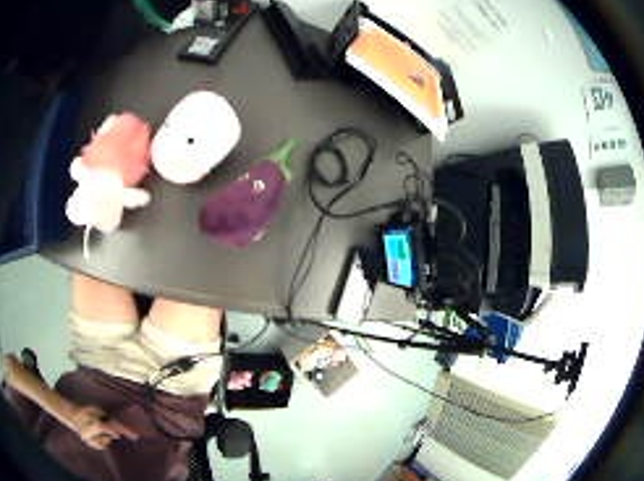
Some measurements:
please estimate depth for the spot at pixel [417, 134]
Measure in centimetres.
Its depth is about 50.1 centimetres.
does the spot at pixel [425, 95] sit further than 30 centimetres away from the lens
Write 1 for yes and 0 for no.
1
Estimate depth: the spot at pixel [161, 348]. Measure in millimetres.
Somewhere near 303 millimetres.
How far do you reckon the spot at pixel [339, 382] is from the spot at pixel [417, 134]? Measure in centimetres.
approx 123.2 centimetres
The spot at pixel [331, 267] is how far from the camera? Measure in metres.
About 0.379 metres.
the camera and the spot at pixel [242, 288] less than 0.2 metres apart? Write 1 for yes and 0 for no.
0
